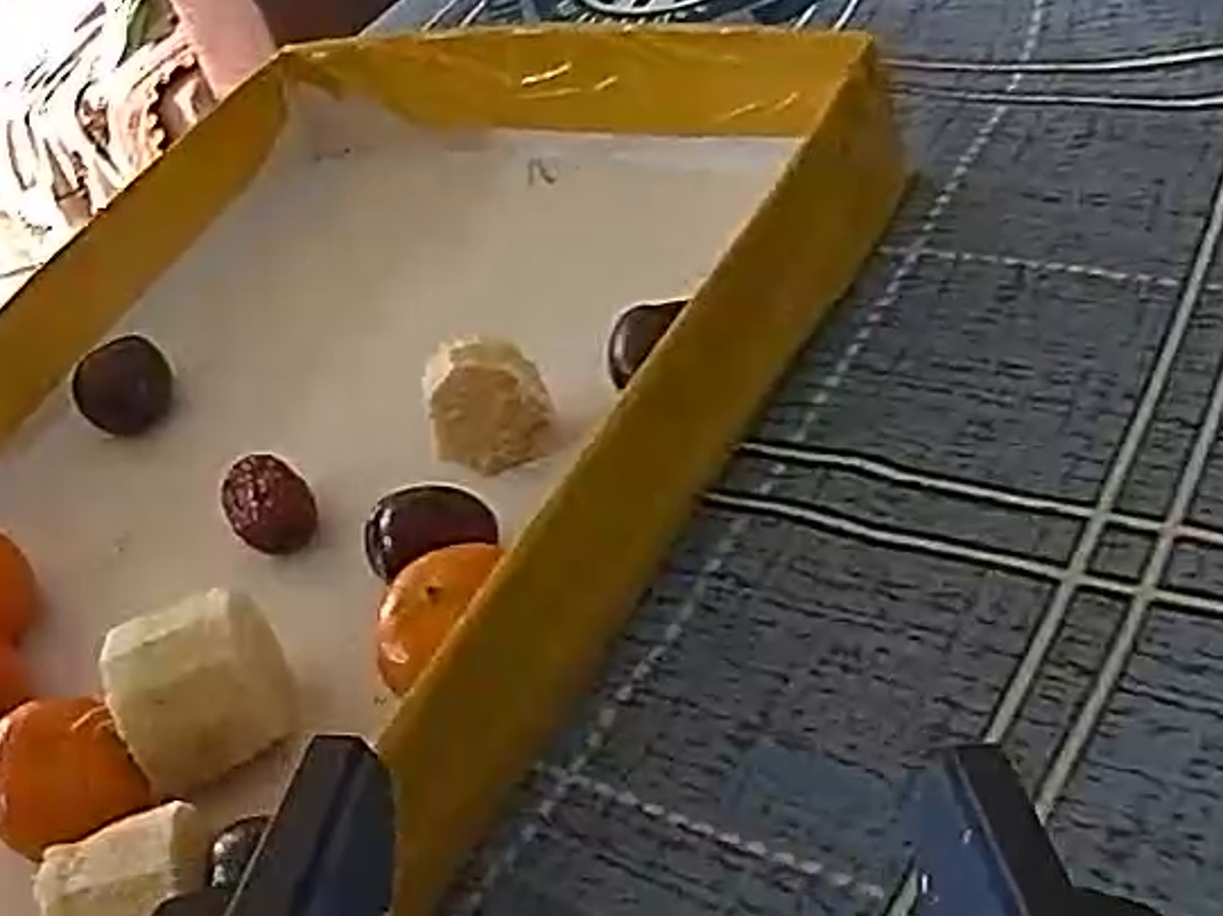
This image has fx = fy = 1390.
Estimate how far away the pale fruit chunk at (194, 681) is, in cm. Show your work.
True size ≈ 3.5 cm
Opposite edges: (165, 608), (230, 767)
Size in the image = sqrt((230 - 165)^2 + (767 - 608)^2) = 172 px
Distance = focal length * true size / size in the image = 1390 * 3.5 / 172 = 28.3 cm
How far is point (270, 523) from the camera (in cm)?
32.1
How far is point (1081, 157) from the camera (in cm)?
34.5
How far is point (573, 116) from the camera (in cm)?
41.5
